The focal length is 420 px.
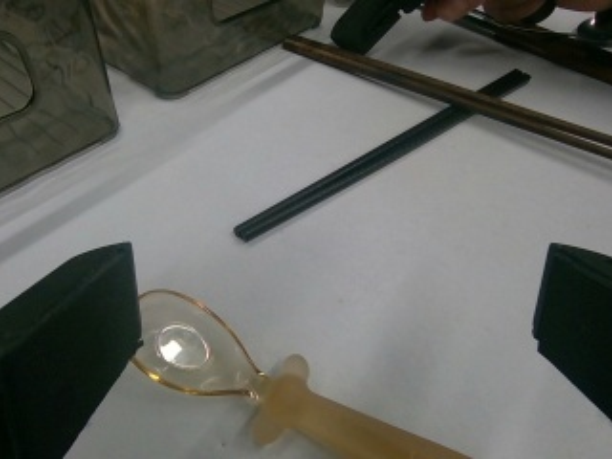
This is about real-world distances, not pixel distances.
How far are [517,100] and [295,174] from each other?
0.17 metres

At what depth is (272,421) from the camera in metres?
0.12

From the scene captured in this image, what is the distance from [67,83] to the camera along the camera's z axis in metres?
0.17

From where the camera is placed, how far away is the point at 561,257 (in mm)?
80

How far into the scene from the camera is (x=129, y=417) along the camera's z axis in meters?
0.12

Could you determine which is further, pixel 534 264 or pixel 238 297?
pixel 534 264

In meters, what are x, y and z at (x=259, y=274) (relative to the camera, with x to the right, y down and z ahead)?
(-0.019, 0.018, 0.165)

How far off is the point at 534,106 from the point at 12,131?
290 millimetres

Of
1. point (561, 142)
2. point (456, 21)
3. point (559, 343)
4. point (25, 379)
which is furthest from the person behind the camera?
point (456, 21)

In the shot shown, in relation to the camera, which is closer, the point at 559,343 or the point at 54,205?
the point at 559,343

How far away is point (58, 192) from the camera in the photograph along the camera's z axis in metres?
0.18

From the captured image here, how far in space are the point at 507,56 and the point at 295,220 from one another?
9.41 inches

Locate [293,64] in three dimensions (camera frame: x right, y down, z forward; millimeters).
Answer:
(-8, -108, 270)

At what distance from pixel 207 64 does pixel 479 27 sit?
0.750 feet

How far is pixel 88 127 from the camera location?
0.621ft

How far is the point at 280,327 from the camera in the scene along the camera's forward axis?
0.15 m

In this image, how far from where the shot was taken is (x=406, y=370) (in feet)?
0.48

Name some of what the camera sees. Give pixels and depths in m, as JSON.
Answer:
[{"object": "pale amber handle", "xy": [276, 393], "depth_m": 0.128}, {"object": "black chopsticks", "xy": [381, 159], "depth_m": 0.216}]
